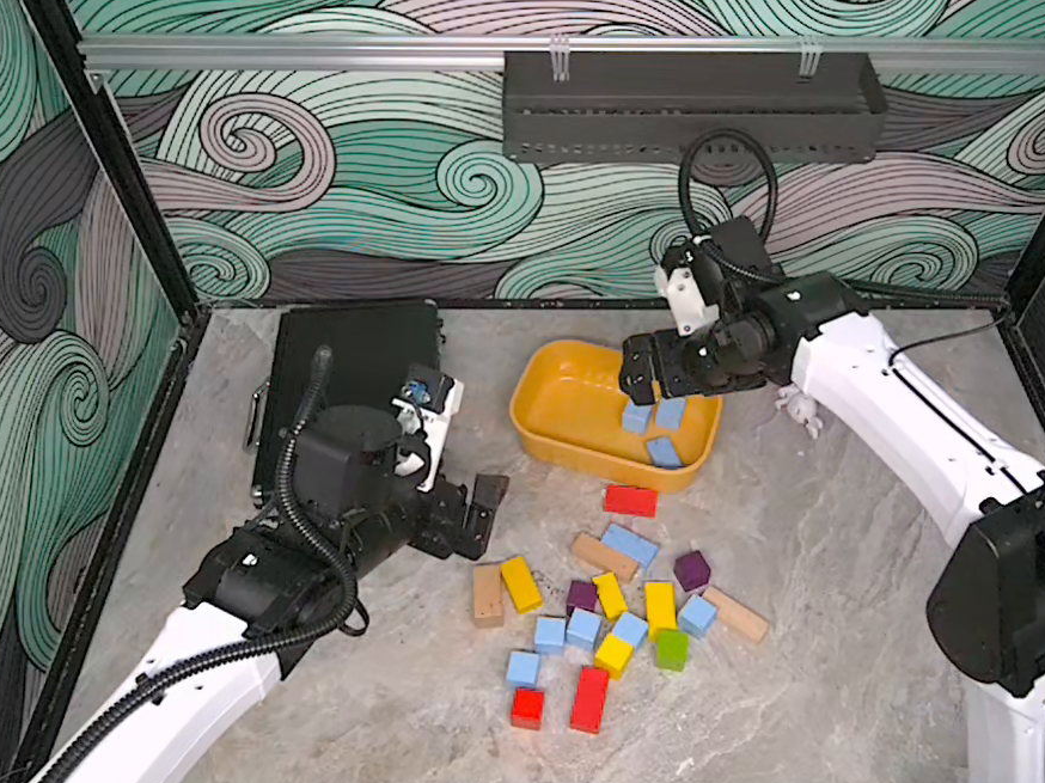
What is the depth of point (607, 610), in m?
0.930
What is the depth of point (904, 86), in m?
1.030
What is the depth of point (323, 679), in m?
0.895
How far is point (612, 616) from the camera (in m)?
0.916
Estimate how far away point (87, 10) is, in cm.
95.0
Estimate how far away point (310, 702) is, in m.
0.876
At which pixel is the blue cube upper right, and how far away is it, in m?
(698, 615), 0.908 m
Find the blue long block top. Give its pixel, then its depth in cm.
(630, 543), 98.0 cm
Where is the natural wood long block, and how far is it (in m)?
(738, 615), 0.927 m
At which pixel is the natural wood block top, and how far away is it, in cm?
(590, 548), 98.2 cm
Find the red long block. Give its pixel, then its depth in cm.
(588, 698), 87.6 cm
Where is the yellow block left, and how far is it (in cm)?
(518, 573), 95.9 cm
